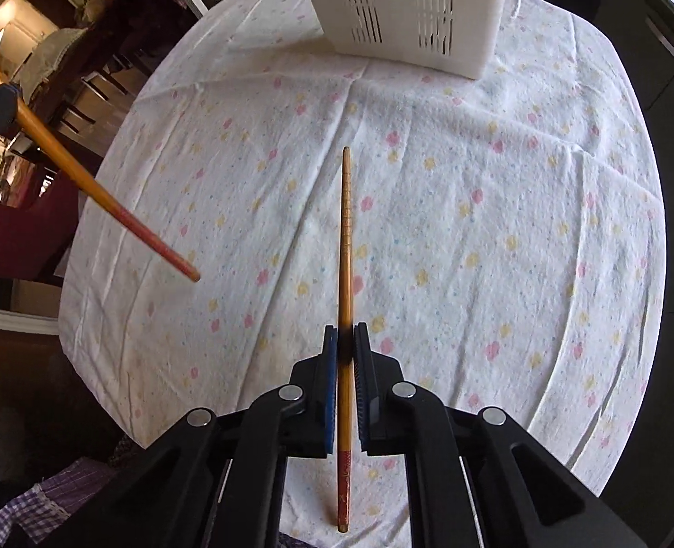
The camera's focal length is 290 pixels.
Prompt: hey which is further back, pixel (439,478) or pixel (323,514)
Response: Pixel (323,514)

Prompt: From where this photo was taken, how far away is pixel (330,196)?
Response: About 17.9 centimeters

Prompt: Please compare pixel (322,480) and pixel (266,412) and say which is nearer to the camera.
Response: Pixel (266,412)

Prompt: Along the viewing direction, how far away is pixel (531,282)?
Response: About 14.4 centimeters

